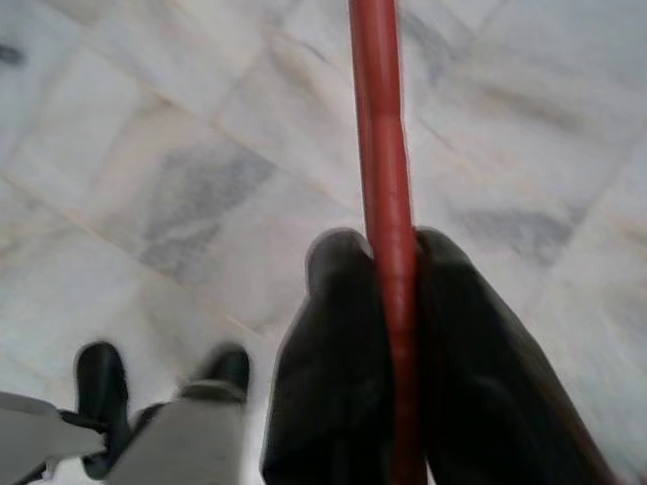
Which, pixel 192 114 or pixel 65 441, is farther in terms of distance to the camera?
pixel 192 114

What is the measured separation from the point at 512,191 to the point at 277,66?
1.446 ft

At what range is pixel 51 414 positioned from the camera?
45.0cm

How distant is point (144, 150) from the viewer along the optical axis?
2.196ft

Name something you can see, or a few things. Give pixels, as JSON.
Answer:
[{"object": "red hanger", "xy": [383, 151]}]

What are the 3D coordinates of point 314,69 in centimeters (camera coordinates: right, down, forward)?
(-1.5, -28.9, 69.0)

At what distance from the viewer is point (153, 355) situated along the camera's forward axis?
63.2cm

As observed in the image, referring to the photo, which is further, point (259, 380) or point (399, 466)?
point (259, 380)

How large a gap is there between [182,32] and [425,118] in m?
0.44

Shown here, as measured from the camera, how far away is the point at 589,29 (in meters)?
0.74

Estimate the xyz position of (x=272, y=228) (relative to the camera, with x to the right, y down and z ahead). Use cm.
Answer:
(-8.1, -2.2, 65.8)

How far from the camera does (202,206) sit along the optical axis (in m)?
0.66

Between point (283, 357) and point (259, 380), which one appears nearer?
point (283, 357)

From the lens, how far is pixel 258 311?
0.64 metres

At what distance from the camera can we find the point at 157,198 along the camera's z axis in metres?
0.66

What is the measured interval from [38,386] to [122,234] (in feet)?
0.85

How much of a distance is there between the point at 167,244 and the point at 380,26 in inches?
24.69

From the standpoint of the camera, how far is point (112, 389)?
59.6 centimetres
